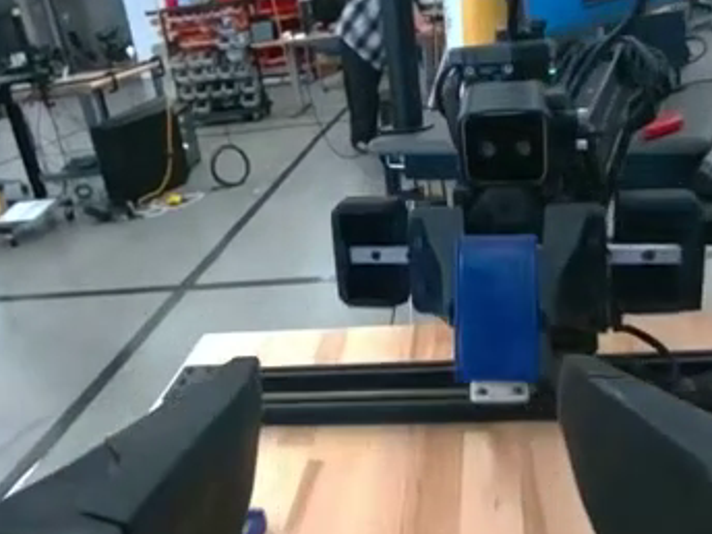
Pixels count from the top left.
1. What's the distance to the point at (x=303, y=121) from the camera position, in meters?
5.485 m
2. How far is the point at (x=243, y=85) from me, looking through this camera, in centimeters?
529.7 cm
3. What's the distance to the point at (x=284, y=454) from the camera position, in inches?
22.7 in
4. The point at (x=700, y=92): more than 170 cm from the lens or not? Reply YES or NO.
NO
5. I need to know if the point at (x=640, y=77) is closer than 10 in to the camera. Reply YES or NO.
NO
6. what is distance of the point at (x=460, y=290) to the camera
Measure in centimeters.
26.8 cm
